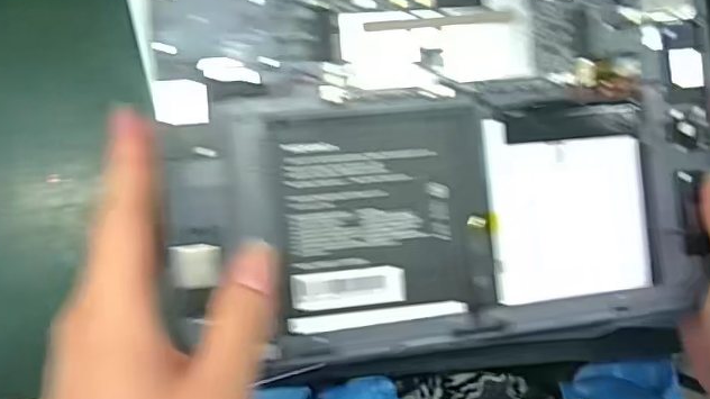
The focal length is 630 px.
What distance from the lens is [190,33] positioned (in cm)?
26.1

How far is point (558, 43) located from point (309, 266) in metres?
0.154

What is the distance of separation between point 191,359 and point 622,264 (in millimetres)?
198

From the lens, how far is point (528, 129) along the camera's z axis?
28.5 centimetres

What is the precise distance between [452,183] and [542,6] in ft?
0.305

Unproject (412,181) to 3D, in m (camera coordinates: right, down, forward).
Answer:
(0.025, -0.008, 0.277)

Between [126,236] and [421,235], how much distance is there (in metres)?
0.121

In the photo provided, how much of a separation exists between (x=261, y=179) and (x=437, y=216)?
0.078 m

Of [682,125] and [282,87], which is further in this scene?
[682,125]

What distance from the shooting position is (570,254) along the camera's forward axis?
0.953 ft

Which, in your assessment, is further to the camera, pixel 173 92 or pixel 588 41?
pixel 588 41

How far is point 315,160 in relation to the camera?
10.64 inches

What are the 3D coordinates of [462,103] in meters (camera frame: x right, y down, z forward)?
(0.048, -0.043, 0.279)

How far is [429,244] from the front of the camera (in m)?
0.278

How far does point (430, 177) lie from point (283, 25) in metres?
0.091

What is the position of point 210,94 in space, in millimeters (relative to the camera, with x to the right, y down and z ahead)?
(-60, -44, 263)

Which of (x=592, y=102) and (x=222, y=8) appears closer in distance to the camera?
(x=222, y=8)

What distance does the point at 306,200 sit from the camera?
269 millimetres

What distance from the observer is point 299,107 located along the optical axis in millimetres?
271

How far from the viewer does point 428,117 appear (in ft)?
0.913

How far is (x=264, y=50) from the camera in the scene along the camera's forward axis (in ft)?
0.873
